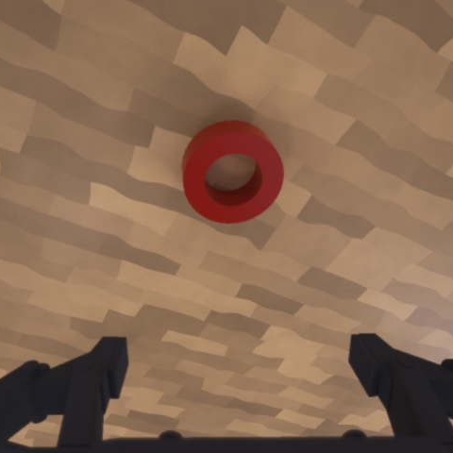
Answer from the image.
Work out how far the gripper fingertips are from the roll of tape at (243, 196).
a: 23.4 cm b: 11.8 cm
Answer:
b
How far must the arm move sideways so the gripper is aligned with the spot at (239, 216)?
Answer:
Right by 1.0 cm
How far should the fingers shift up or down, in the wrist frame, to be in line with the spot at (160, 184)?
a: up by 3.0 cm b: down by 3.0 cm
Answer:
a
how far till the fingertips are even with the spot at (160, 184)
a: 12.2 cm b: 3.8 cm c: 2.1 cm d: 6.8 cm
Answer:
a
